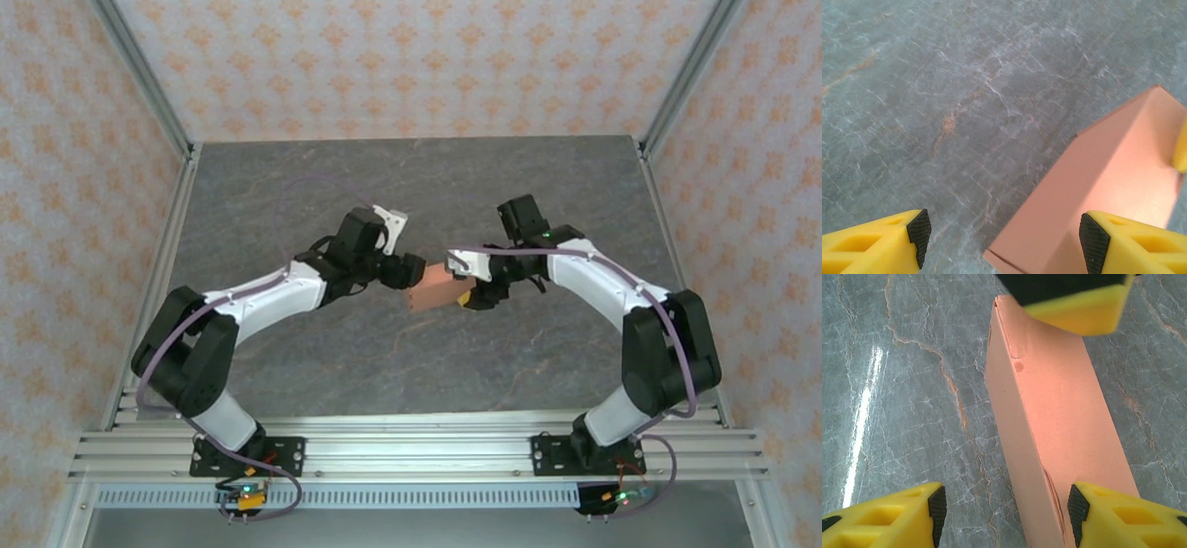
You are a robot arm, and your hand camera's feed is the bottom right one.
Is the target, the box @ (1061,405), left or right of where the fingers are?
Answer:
right
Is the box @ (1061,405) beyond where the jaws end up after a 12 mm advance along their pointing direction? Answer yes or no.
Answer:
yes
